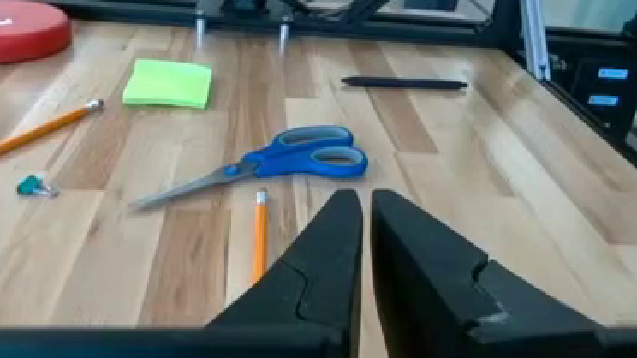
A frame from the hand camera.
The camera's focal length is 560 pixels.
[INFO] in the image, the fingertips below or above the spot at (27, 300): above
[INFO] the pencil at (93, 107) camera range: 19.2 inches
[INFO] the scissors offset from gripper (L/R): left by 0.9 inches
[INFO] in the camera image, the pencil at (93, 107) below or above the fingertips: above
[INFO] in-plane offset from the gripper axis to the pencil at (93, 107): left by 8.4 inches, then down by 3.9 inches
